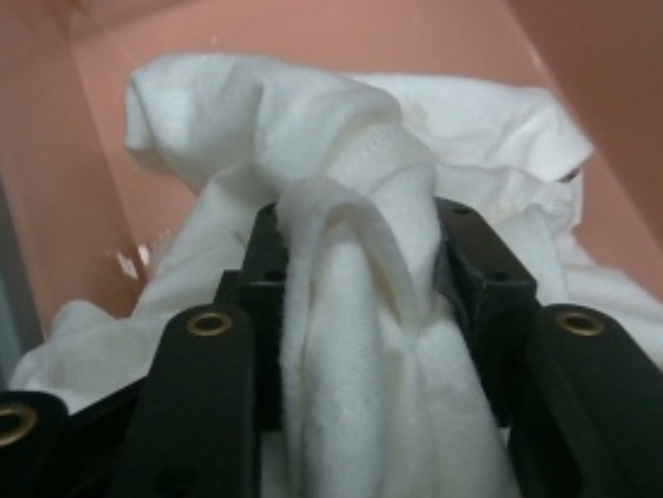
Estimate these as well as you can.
Q: Which has more distance from the camera: the cloth located at (355,251) or the spot at pixel (321,88)?
1: the cloth located at (355,251)
2: the spot at pixel (321,88)
A: 2: the spot at pixel (321,88)
Q: The spot at pixel (358,100) — depth?
1: 1.8 in
2: 2.8 in
3: 1.1 in
4: 4.3 in
A: 4: 4.3 in
Q: What is the depth value of the spot at pixel (513,139)?
1: 3.1 in
2: 6.2 in
A: 2: 6.2 in
Q: I'd like the distance from the camera to the spot at pixel (622,13).
1: 6.8 in
2: 4.6 in
3: 14.8 in
4: 10.0 in
A: 1: 6.8 in
Q: Calculate the distance from the spot at pixel (513,139) to the cloth located at (355,251).
1: 2.5 in
2: 3.6 in
3: 5.2 in
4: 7.4 in
A: 2: 3.6 in
